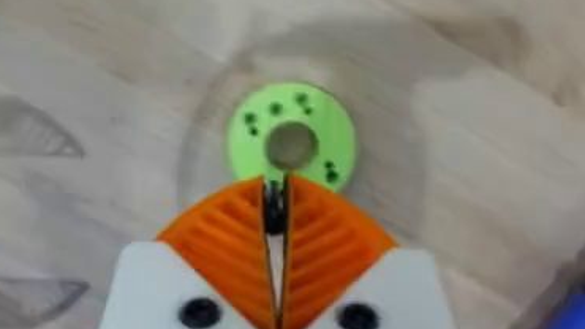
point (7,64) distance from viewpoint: 40.6 centimetres
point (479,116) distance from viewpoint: 41.9 centimetres
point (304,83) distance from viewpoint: 41.2 centimetres
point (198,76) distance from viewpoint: 41.0 centimetres
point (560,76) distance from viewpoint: 41.5 centimetres
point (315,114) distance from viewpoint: 39.7 centimetres
